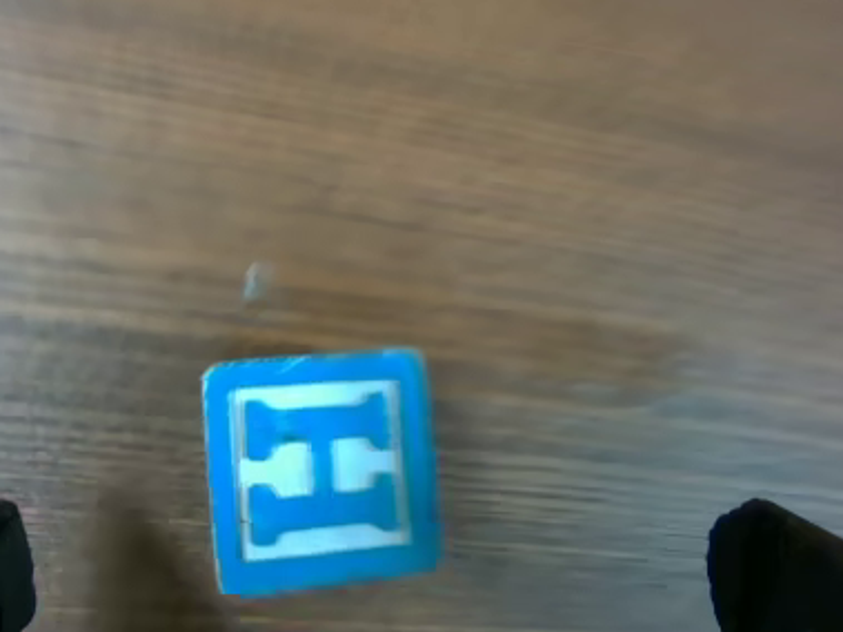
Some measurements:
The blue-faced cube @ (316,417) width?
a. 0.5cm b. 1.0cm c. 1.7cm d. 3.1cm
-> d
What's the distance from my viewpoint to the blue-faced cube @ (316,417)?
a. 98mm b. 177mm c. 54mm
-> a
